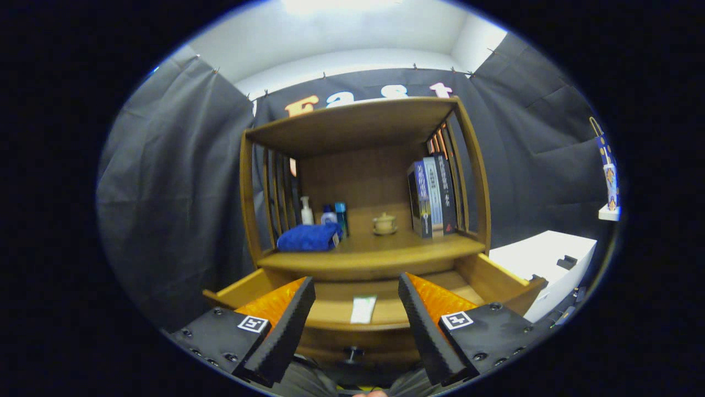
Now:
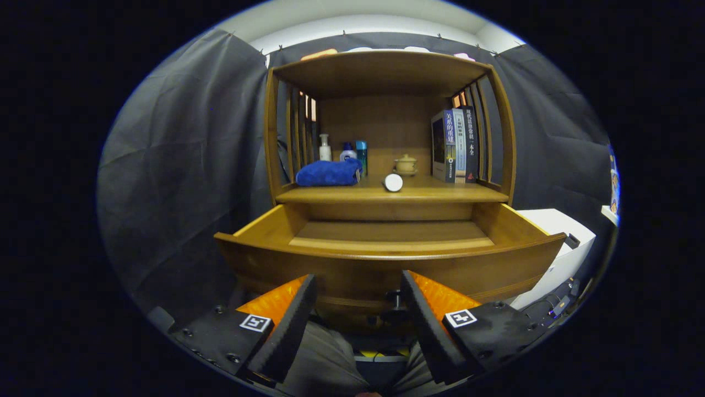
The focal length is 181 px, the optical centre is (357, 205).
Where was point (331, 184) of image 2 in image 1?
[309, 251]
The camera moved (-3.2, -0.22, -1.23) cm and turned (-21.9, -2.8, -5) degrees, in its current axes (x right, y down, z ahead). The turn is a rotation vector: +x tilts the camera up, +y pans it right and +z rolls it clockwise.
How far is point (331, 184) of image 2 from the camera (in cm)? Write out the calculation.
Match in image 1: (309, 251)
Lens distortion: too large to triangulate
Depth ≈ 48.0 cm
